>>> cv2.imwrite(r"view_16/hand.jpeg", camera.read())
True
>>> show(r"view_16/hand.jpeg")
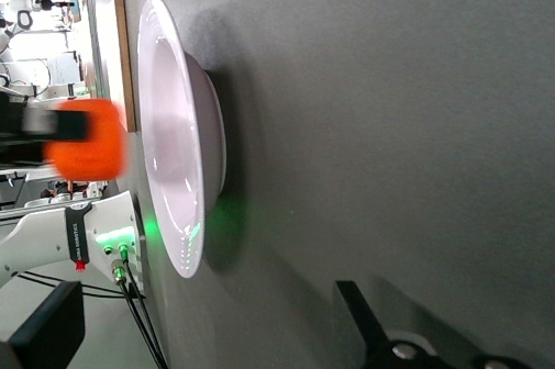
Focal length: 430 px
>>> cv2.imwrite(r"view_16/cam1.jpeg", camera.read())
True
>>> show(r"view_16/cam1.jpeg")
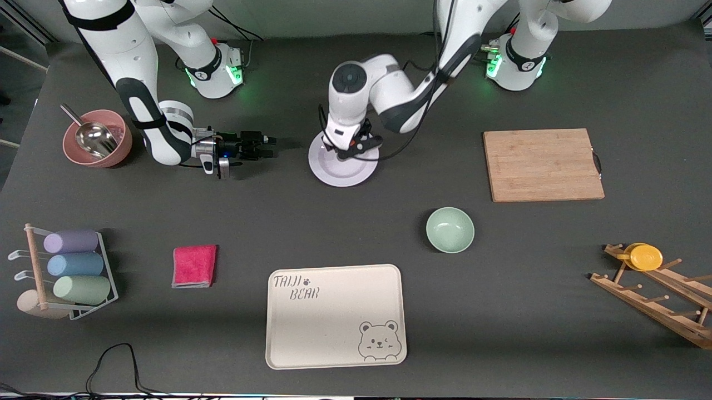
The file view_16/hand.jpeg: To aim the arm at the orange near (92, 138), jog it 8 centimetres left and 5 centimetres up.
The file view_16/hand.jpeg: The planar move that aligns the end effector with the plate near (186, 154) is 2 centimetres left and 3 centimetres up.
